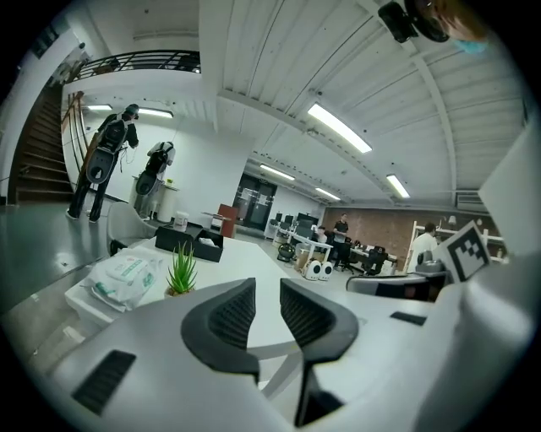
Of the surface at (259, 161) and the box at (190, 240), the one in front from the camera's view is the box at (190, 240).
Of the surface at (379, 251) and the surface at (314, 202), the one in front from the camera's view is the surface at (379, 251).
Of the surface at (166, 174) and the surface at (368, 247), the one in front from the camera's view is the surface at (166, 174).
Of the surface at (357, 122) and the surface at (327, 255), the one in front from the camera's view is the surface at (357, 122).
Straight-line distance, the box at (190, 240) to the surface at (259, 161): 13.2 feet.
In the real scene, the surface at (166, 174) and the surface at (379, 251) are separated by 18.9 feet, point to point.
